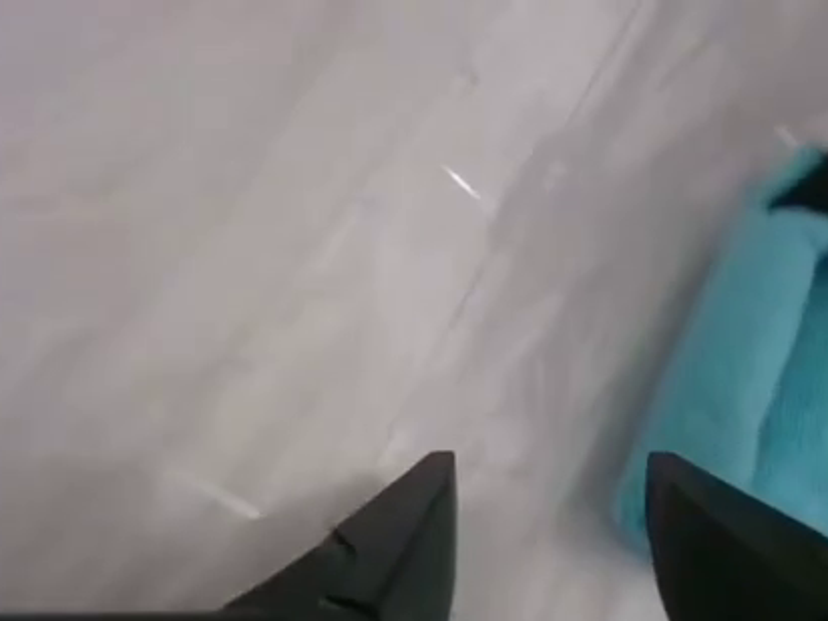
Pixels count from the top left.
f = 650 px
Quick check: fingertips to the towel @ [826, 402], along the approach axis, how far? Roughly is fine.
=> 9 centimetres
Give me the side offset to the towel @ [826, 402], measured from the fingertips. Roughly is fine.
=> 10 centimetres to the right
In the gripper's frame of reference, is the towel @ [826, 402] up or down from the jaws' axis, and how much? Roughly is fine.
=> 3 centimetres down
